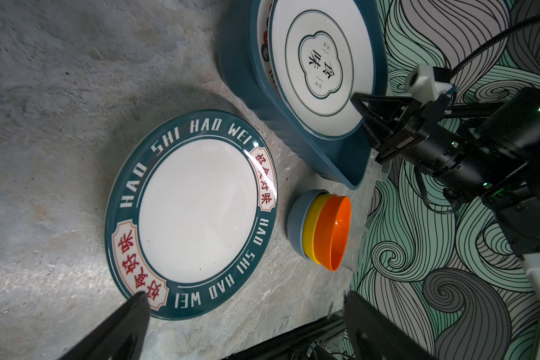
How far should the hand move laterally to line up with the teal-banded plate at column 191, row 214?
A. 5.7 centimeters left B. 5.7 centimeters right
A. 5.7 centimeters left
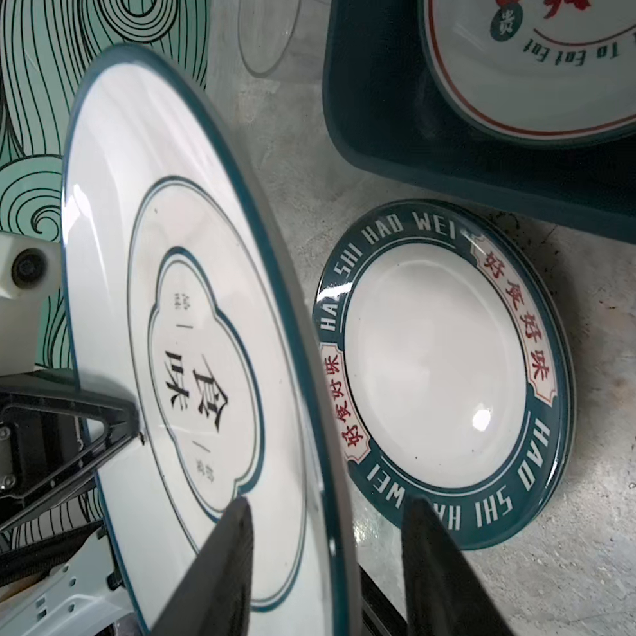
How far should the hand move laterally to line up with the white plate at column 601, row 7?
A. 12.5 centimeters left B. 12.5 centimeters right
B. 12.5 centimeters right
